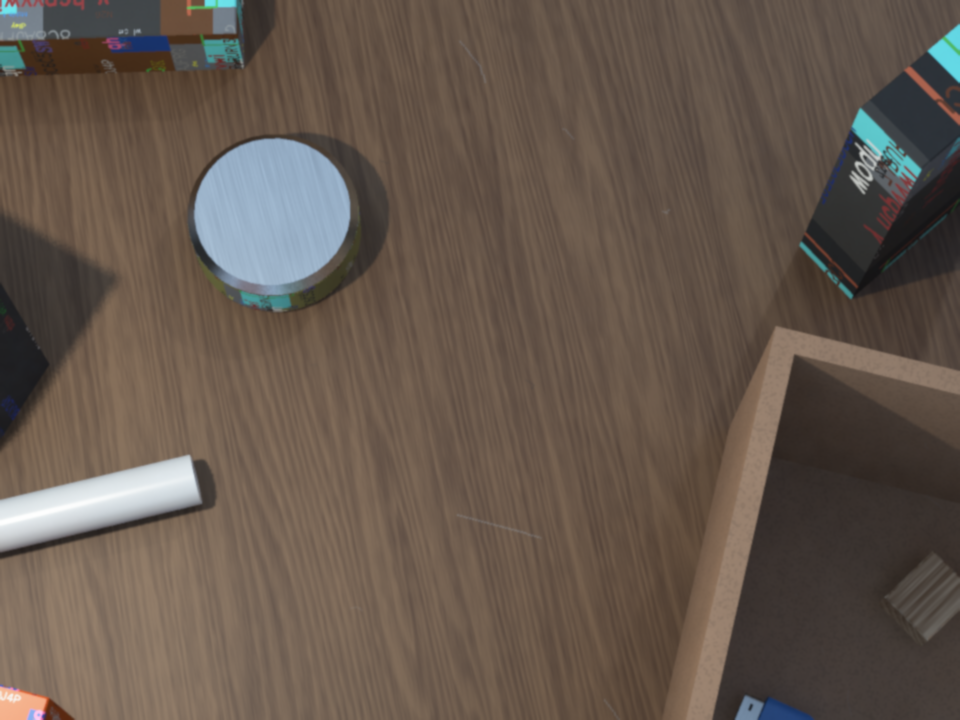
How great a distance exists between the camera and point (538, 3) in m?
1.20

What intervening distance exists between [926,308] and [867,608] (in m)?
0.16

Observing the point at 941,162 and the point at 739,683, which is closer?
the point at 941,162

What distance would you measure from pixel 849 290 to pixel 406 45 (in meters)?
0.26

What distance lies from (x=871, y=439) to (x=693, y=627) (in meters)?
0.12

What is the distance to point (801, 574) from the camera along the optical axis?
3.652 ft

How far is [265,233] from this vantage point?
1126mm

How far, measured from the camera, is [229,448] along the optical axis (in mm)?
1131

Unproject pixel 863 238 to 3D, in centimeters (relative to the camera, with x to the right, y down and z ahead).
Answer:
(18.2, -5.8, 108.8)

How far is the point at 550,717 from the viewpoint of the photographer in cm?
109.5

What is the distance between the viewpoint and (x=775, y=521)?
1.12 meters

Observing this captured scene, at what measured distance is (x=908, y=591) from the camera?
109.2cm

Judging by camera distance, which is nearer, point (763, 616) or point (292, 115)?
point (763, 616)

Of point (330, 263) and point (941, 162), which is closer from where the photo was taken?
point (941, 162)

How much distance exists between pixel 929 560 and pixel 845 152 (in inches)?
8.10

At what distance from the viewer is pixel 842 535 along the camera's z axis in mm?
1119

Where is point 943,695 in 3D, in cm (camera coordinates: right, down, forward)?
(22.2, 16.1, 109.7)

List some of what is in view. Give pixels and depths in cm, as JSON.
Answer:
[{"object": "can", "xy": [274, 222], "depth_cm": 112.7}]
